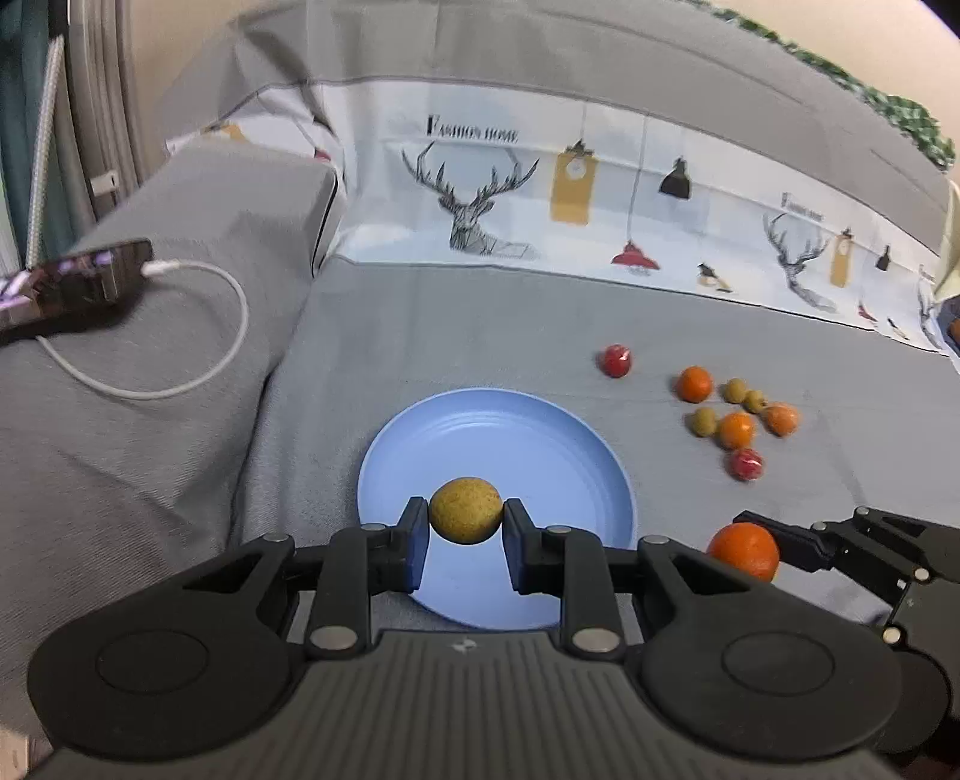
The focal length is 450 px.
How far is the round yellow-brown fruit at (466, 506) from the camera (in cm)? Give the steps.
Actual span ≈ 2.2 cm
Opposite edges: (466, 477), (466, 545)
Span in pixels = 545 − 477 = 68 px
Depth = focal length × actual span ÷ span in pixels = 450 × 2.2 ÷ 68 = 14.6 cm
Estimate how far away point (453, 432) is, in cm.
35.4
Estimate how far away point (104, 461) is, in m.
0.152
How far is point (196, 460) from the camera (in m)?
0.203
